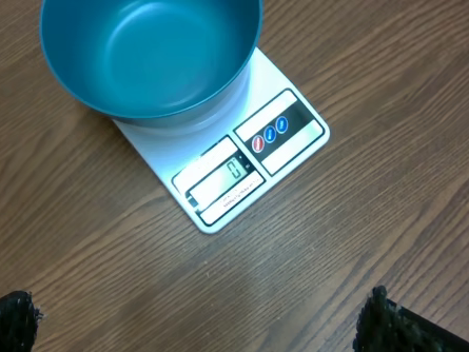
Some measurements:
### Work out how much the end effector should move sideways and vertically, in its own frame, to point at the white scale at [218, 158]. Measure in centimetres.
right 1.4 and down 3.8

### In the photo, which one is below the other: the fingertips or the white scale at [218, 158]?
the fingertips

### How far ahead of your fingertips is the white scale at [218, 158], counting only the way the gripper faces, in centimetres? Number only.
22.1

